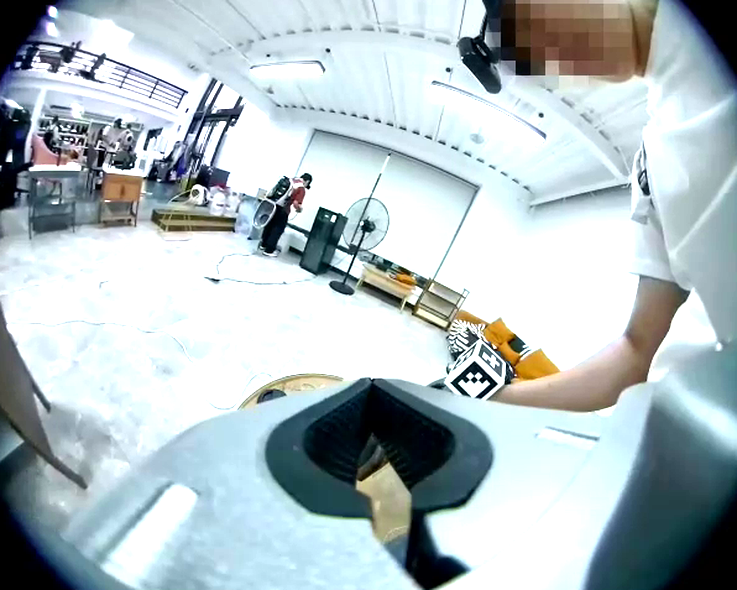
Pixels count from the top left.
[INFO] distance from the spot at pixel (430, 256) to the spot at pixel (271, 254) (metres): 2.90
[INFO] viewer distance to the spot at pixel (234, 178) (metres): 3.50
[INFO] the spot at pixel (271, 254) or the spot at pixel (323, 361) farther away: spot at pixel (271, 254)
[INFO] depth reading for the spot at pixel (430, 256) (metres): 3.36
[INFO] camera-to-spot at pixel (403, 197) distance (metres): 3.18
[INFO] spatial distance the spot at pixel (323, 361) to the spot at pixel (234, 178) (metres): 4.93
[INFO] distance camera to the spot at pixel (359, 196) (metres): 3.35
